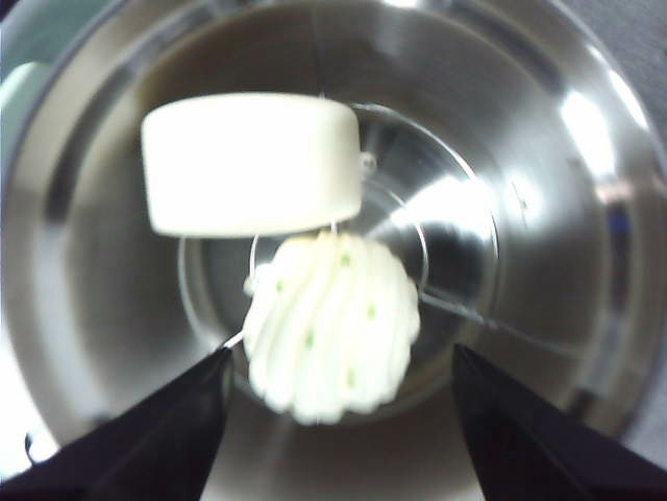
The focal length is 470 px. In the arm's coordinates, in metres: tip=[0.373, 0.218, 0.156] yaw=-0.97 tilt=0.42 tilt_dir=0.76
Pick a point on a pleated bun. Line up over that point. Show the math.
Pleated bun: pixel (331, 326)
Spot straight below the gripper: (346, 358)
Gap right in the image ≈ -0.005 m
Gap up in the image ≈ 0.009 m
Image right, in the arm's axes = (cos(yaw), sin(yaw)) = (cos(-0.97), sin(-0.97)) = (0.565, -0.825)
Image up, in the arm's axes = (-sin(yaw), cos(yaw)) = (0.825, 0.565)
Move = gap right × image right + gap up × image up = -0.005 × (0.565, -0.825) + 0.009 × (0.825, 0.565) = (0.005, 0.009) m
Target = tip + move = (0.373, 0.218) + (0.005, 0.009) = (0.378, 0.227) m
Distance to move = √(0.005² + 0.009²) = 0.010 m
Already lined up (within 0.02 m)? 0.010 < 0.02, so yes
